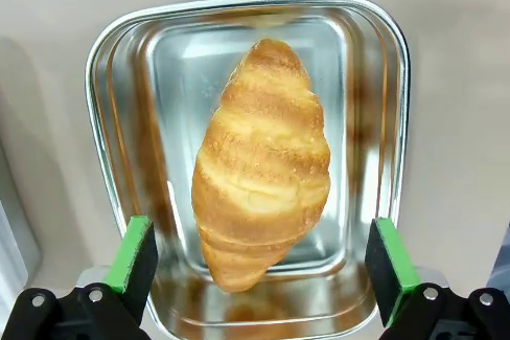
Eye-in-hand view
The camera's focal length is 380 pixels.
Measured side to side, is the croissant near <262, 159> larger than 4 cm?
[a] No [b] Yes
[b] Yes
From this vantage point, how far off is the open steel container near <385, 175>?
[a] 16.6 cm [b] 11.1 cm [c] 24.8 cm [d] 37.1 cm
[a] 16.6 cm
